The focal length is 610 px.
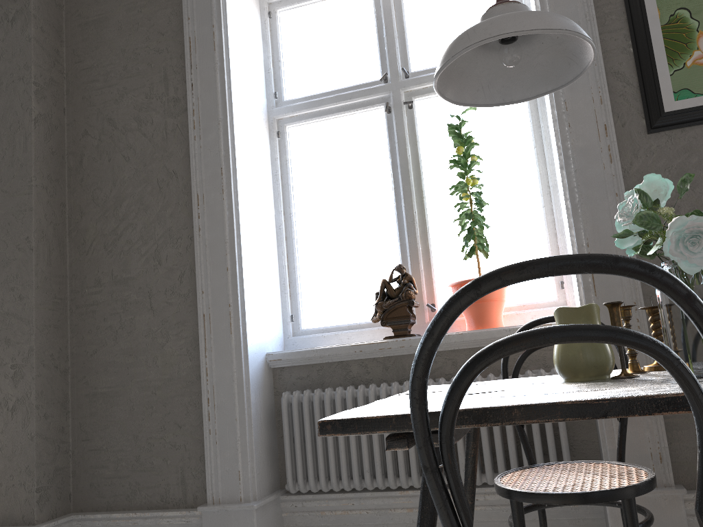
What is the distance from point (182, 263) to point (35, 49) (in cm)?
126

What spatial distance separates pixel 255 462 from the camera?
2.49 m

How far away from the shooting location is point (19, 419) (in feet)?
8.51

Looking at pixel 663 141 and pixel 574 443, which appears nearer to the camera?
pixel 663 141

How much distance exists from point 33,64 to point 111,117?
411 millimetres

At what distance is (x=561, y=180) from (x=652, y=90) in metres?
0.45

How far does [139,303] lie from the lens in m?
2.74

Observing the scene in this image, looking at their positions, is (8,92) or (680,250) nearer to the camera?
(680,250)

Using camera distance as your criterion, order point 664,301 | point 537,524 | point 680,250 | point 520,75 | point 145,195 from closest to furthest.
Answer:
1. point 680,250
2. point 664,301
3. point 520,75
4. point 537,524
5. point 145,195

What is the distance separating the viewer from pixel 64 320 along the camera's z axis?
2804 mm

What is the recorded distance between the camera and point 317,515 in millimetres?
2578

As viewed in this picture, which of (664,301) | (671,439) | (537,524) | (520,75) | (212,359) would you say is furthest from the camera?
(212,359)

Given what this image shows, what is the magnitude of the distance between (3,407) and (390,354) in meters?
1.69

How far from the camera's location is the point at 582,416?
923mm

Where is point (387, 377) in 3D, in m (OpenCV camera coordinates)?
(0.04, 0.49, 2.60)

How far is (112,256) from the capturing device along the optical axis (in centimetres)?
281

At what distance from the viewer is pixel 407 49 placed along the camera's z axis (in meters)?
2.96

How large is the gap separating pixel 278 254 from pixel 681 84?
73.6 inches

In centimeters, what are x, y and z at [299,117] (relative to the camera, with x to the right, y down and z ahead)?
(-40, -74, 308)

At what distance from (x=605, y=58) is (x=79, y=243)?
2434 millimetres

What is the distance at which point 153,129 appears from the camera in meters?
2.84

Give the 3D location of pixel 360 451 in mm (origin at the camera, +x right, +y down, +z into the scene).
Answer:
(-74, 790, 2558)
